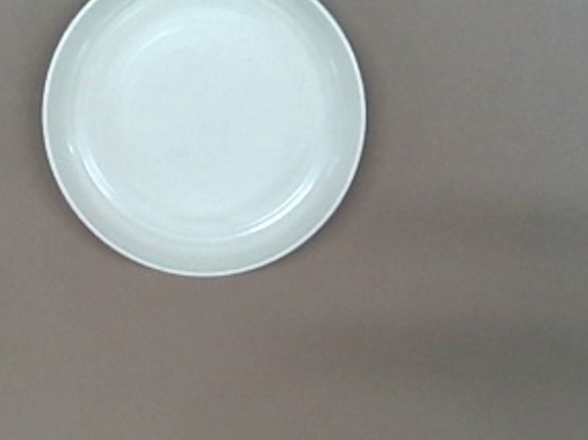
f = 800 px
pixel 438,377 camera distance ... 57.0 cm.
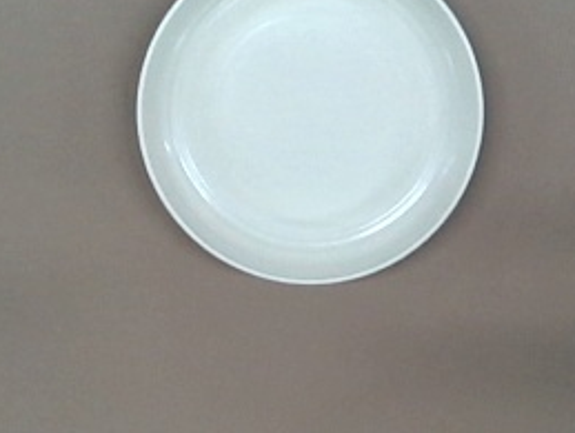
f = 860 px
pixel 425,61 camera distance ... 49.4 cm.
